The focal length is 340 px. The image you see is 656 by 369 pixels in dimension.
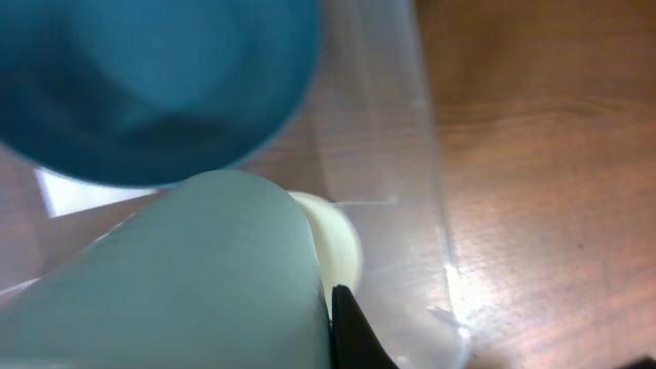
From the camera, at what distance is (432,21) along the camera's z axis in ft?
1.055

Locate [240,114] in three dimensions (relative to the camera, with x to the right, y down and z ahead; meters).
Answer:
(-0.061, -0.049, 0.235)

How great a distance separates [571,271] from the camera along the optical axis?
38.2 cm

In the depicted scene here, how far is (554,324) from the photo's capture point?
378 mm

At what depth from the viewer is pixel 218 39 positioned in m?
0.240

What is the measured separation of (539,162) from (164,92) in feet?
1.222

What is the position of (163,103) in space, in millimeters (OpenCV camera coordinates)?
(-117, -57, 237)

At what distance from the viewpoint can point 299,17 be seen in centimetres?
21.8

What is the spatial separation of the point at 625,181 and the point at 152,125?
51.2 cm

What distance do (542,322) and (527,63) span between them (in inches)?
11.29

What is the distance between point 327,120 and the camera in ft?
0.973

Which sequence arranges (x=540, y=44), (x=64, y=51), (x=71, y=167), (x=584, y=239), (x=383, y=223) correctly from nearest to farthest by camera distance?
(x=71, y=167) → (x=64, y=51) → (x=383, y=223) → (x=540, y=44) → (x=584, y=239)

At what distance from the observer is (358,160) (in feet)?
1.004

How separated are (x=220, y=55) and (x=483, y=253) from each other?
12.19 inches

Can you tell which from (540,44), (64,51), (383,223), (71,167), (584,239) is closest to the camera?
(71,167)

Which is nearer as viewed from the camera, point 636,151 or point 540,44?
point 540,44

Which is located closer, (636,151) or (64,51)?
(64,51)

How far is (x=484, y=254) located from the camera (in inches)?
13.68

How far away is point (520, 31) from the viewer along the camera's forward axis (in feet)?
1.147

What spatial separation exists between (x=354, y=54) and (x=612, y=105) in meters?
0.323

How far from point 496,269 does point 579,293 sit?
0.410 feet

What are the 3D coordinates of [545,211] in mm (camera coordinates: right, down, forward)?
(241, 30, 368)

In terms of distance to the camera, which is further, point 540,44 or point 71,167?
point 540,44
